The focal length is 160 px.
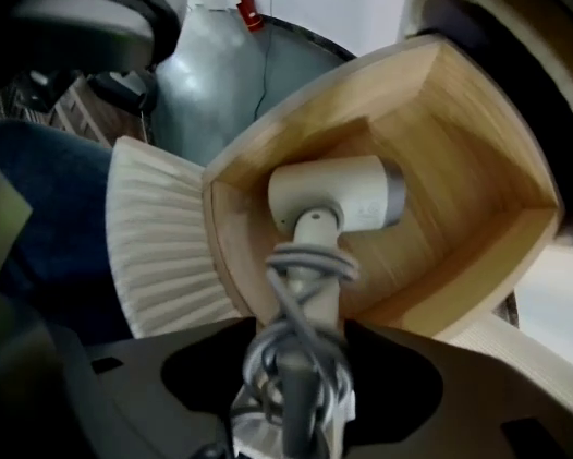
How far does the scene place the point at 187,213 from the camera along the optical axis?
123mm

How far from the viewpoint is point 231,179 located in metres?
0.153

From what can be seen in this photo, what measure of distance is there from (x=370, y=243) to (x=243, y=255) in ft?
0.476

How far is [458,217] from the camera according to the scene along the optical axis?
0.143 metres

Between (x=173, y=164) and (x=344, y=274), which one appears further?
(x=173, y=164)

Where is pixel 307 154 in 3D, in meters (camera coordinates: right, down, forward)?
(0.023, -0.085, 0.178)

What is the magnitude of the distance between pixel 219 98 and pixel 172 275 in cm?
134.1

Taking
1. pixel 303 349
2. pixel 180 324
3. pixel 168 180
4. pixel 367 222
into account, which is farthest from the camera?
pixel 367 222

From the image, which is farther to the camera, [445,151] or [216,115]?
[216,115]

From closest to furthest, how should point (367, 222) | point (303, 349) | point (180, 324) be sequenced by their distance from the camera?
point (303, 349), point (180, 324), point (367, 222)

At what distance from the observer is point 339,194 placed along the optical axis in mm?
126

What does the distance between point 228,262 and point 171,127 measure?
1.619 metres

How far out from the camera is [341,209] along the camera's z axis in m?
0.127

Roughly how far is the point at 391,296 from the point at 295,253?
159mm

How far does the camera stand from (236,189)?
0.554ft

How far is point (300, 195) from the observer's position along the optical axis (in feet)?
0.436

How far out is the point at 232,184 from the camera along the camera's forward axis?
16.0 centimetres

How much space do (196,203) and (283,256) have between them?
0.294ft

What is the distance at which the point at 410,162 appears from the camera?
0.167 meters

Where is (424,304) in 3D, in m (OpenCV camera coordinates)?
(0.135, 0.074, 0.121)

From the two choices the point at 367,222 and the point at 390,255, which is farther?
the point at 390,255

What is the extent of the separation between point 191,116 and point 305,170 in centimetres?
143.9

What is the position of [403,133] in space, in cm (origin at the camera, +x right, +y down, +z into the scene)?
(14.6, -12.7, 16.7)
